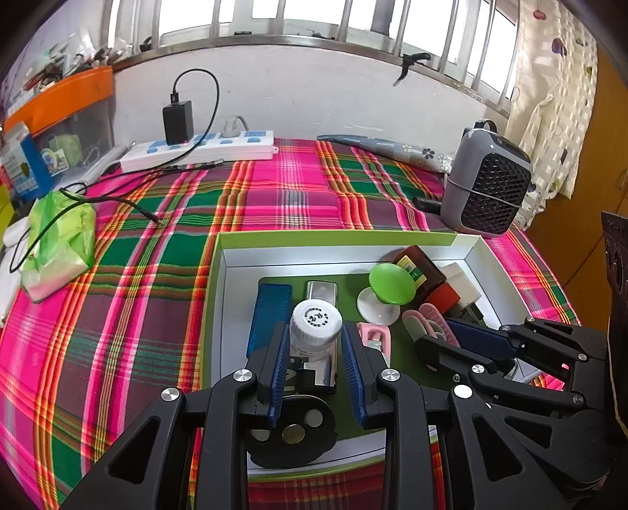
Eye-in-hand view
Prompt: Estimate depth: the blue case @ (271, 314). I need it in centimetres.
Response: Approximately 13.9 centimetres

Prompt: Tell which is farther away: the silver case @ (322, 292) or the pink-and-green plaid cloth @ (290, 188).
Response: The pink-and-green plaid cloth

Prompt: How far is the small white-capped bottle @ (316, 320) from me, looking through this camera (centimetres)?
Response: Approximately 11.8 centimetres

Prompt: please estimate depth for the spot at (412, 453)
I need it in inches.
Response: Approximately 1.7 inches

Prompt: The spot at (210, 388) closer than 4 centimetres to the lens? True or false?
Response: False

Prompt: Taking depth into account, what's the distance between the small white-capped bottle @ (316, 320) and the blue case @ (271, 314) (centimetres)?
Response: Approximately 3.4 centimetres

